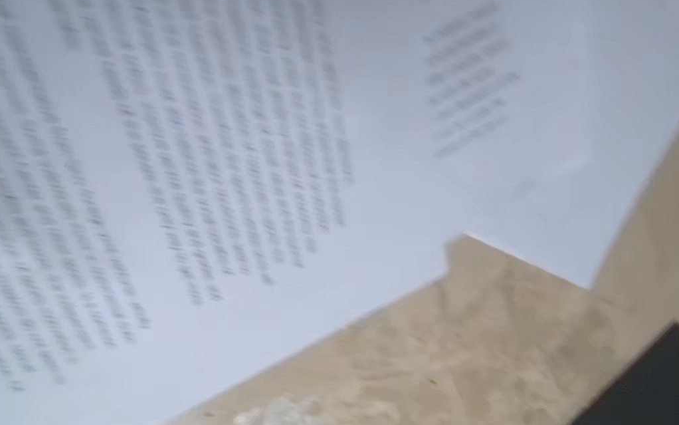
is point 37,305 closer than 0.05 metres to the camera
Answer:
No.
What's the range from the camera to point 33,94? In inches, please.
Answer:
4.2
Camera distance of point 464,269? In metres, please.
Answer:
0.208
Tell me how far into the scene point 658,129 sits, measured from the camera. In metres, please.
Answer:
0.246
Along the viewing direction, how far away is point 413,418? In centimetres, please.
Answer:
22.0
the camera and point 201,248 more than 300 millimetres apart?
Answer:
No.
